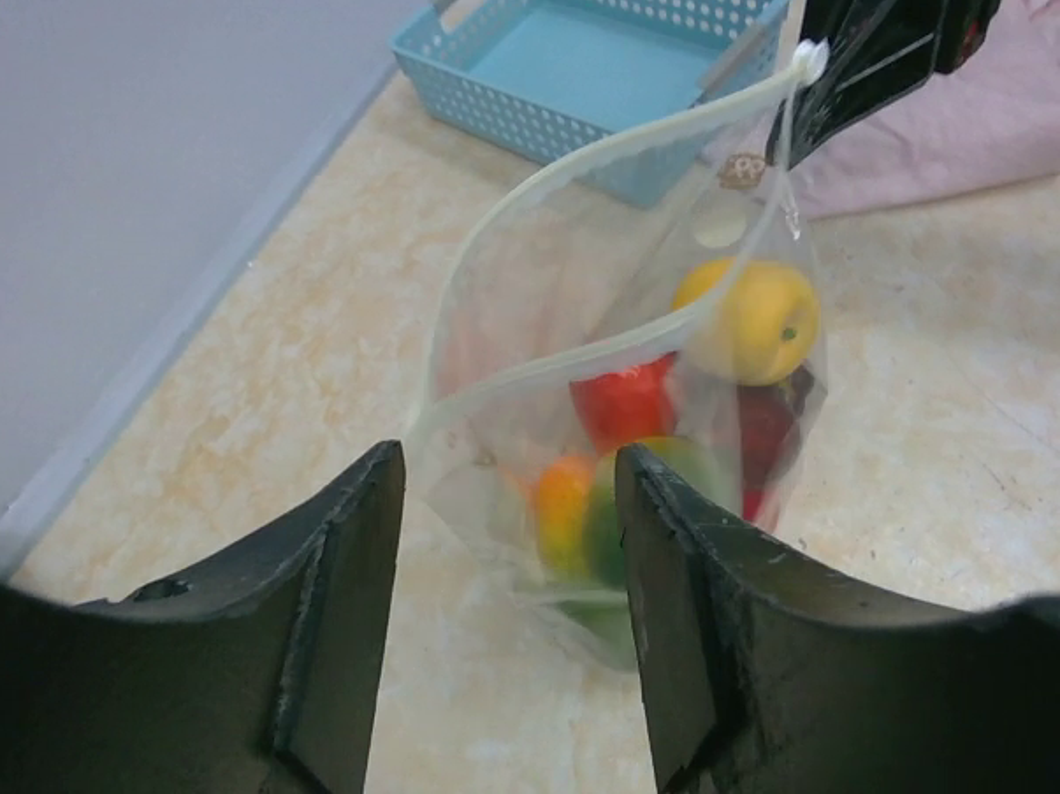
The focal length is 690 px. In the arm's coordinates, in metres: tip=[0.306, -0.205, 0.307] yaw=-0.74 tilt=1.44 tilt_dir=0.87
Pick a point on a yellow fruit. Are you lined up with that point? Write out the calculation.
Yellow fruit: at (762, 332)
Where the gripper would land if lowered straight down: (661, 675)
Gap right in the image ≈ 0.073 m
Gap up in the image ≈ 0.111 m
Image right, in the arm's axes = (cos(yaw), sin(yaw)) = (cos(-0.74), sin(-0.74)) = (0.738, -0.674)
Image up, in the arm's axes = (-sin(yaw), cos(yaw)) = (0.674, 0.738)
Move = gap right × image right + gap up × image up = 0.073 × (0.738, -0.674) + 0.111 × (0.674, 0.738) = (0.129, 0.033) m
Target = tip + move = (0.306, -0.205) + (0.129, 0.033) = (0.435, -0.172) m
Distance to move = √(0.129² + 0.033²) = 0.133 m
Lined up (within 0.02 m)? 0.133 ≥ 0.02, so no
